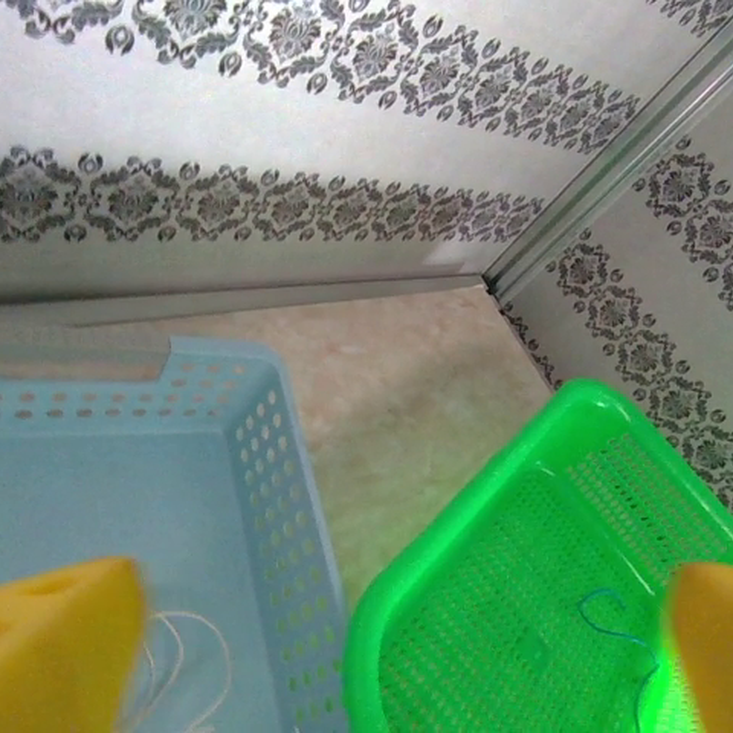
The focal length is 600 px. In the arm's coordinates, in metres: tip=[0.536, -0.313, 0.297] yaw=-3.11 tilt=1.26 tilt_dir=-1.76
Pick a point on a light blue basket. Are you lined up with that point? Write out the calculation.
Light blue basket: at (292, 506)
Where the gripper would land, going straight down: below the image
Error right in the image ≈ 0.058 m
Error up in the image ≈ 0.127 m
Image right, in the arm's axes = (cos(yaw), sin(yaw)) = (cos(-3.11), sin(-3.11)) = (-1.000, -0.032)
Image up, in the arm's axes = (-sin(yaw), cos(yaw)) = (0.032, -1.000)
Move = error right × image right + error up × image up = 0.058 × (-1.000, -0.032) + 0.127 × (0.032, -1.000) = (-0.054, -0.129) m
New position = tip + move = (0.536, -0.313) + (-0.054, -0.129) = (0.482, -0.442) m
Distance to move = √((-0.054)² + (-0.129)²) = 0.140 m
Lined up (within 0.02 m)? 0.140 ≥ 0.02, so no
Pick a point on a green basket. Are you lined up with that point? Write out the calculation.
Green basket: at (443, 613)
Where the gripper would land, going straight down: below the image
Error right in the image ≈ 0.203 m
Error up in the image ≈ 0.120 m
Image right, in the arm's axes = (cos(yaw), sin(yaw)) = (cos(-3.11), sin(-3.11)) = (-1.000, -0.032)
Image up, in the arm's axes = (-sin(yaw), cos(yaw)) = (0.032, -1.000)
Move = error right × image right + error up × image up = 0.203 × (-1.000, -0.032) + 0.120 × (0.032, -1.000) = (-0.199, -0.126) m
New position = tip + move = (0.536, -0.313) + (-0.199, -0.126) = (0.337, -0.439) m
Distance to move = √((-0.199)² + (-0.126)²) = 0.236 m
Lined up (within 0.02 m)? 0.236 ≥ 0.02, so no
